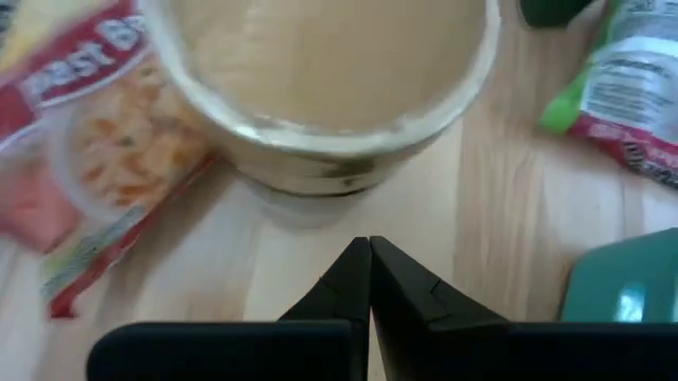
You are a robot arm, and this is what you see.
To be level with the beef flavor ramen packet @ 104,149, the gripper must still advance 0.011 meters.
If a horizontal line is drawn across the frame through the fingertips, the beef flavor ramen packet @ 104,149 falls above it.
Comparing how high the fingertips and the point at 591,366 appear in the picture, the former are higher.
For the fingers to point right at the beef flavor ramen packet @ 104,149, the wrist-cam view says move up.
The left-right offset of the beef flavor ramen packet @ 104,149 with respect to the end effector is 0.087 meters to the left.
